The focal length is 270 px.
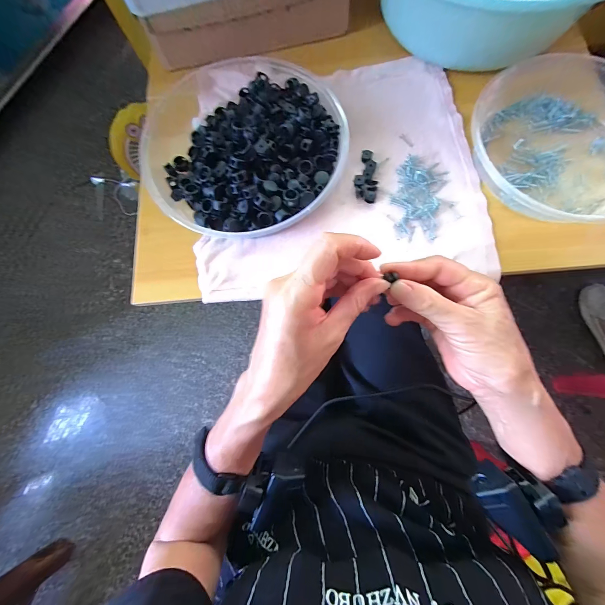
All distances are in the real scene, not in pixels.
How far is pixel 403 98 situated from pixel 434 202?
152 mm

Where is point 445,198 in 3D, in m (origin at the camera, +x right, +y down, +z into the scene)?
(0.167, -0.121, 0.309)

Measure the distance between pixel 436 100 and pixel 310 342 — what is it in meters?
0.362

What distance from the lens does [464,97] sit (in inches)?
13.21

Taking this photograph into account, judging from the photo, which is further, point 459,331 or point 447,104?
point 447,104

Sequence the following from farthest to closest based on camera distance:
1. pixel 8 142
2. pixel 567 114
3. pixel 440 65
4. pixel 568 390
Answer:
pixel 8 142 → pixel 568 390 → pixel 440 65 → pixel 567 114

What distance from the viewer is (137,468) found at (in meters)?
0.768

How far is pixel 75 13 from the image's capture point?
963 mm

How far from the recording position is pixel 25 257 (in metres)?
0.912

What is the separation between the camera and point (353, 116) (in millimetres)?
342

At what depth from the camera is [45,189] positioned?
966 millimetres

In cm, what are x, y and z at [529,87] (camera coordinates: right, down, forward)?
(31.4, -29.7, 36.7)

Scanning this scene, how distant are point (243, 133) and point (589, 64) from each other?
42.2 centimetres

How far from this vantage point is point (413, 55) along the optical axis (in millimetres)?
352

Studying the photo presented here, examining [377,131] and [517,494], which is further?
[377,131]

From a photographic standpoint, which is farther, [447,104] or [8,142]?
[8,142]

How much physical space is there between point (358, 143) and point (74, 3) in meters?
1.403

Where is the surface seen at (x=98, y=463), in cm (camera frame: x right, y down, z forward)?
(-58.7, 46.4, 76.7)

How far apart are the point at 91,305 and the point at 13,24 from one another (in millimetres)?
1040

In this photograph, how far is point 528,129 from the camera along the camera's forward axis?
1.055 ft

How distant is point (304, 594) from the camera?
0.184 meters

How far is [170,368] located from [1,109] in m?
1.088

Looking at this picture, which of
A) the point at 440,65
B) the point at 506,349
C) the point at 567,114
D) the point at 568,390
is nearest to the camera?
the point at 506,349
